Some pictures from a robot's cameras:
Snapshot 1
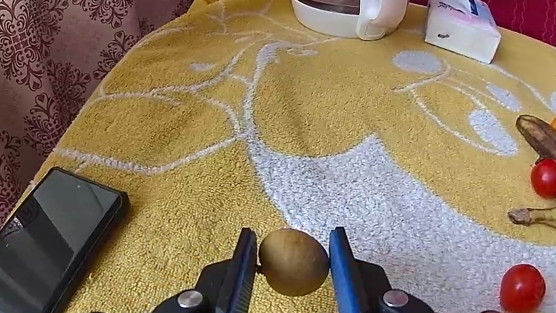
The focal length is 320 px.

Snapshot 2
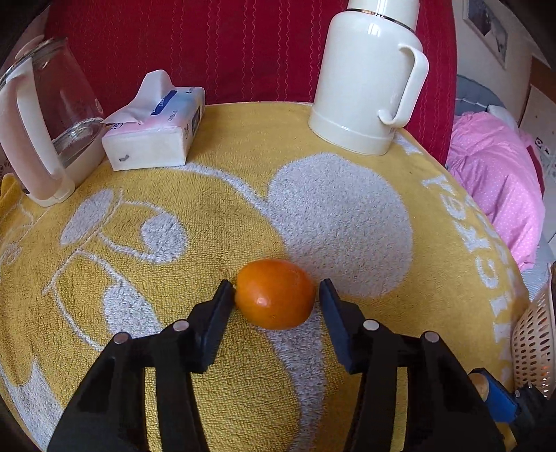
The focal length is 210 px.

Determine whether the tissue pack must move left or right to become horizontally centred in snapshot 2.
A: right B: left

A

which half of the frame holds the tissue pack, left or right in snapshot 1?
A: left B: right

B

